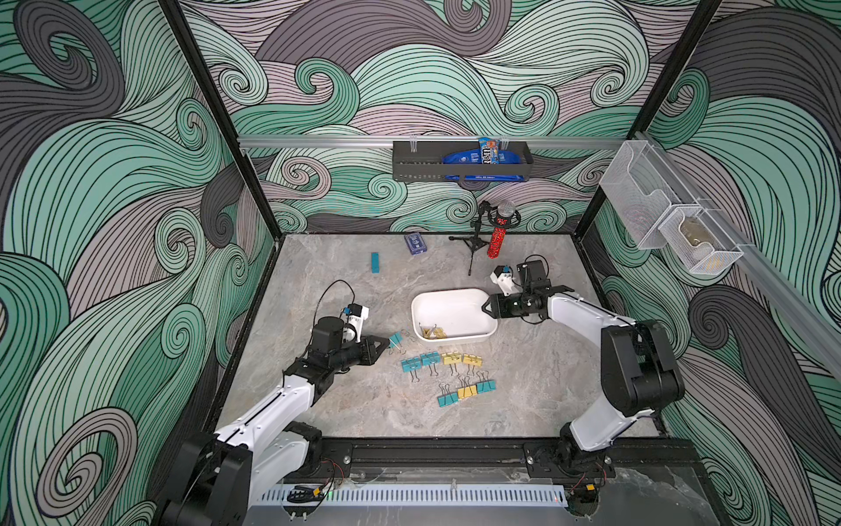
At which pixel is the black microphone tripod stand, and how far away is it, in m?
(481, 219), 1.047 m
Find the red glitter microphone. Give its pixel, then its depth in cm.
(507, 208), 92.0 cm
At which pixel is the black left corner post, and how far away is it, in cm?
(171, 8), 71.3 cm
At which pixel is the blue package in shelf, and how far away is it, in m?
(473, 156), 0.938 m
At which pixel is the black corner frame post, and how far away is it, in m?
(706, 10), 0.716 m
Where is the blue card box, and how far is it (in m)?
(416, 244), 1.180 m
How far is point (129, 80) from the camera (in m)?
0.632
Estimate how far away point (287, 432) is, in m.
0.649
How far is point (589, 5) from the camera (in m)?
0.740
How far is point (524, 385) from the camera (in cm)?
87.0
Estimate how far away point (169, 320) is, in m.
0.736
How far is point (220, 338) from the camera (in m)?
0.928
